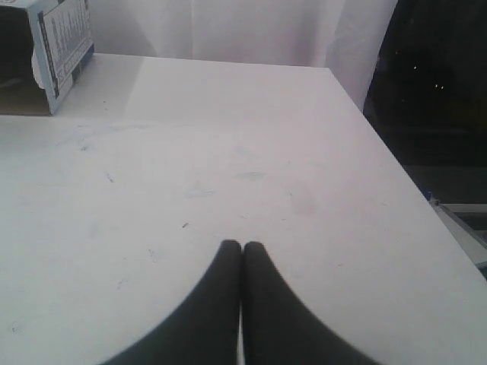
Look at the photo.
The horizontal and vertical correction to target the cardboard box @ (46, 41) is 9.1 in to the left and 2.3 in up.
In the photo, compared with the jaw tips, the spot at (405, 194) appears higher.
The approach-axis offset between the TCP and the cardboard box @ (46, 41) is 14.8 in.
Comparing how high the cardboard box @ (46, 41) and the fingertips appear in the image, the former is higher.
